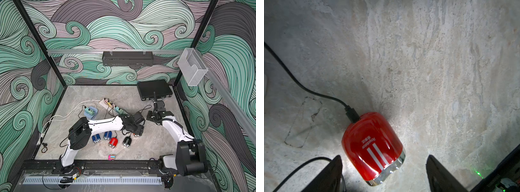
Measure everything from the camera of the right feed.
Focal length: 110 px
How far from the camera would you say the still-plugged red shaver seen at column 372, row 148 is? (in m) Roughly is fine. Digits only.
0.11
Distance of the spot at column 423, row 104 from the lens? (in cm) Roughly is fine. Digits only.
16
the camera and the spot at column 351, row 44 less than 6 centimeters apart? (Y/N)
N
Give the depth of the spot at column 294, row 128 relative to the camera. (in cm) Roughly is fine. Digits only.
11
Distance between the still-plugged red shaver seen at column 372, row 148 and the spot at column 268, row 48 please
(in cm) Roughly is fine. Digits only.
14
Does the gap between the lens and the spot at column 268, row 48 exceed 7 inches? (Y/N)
N
